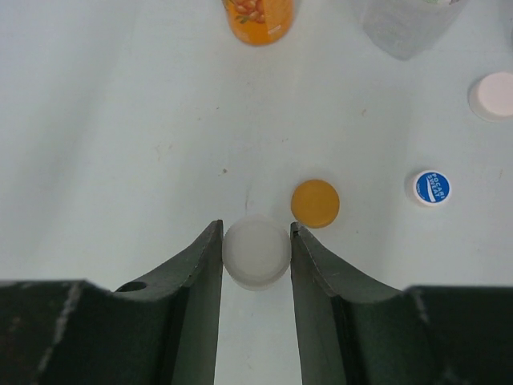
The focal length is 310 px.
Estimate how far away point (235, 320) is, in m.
0.258
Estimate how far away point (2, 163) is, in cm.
31.4
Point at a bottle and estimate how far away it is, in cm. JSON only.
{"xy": [259, 22], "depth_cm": 26.7}
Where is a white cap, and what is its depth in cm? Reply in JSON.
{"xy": [255, 244], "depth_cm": 13.9}
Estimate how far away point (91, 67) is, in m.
0.321
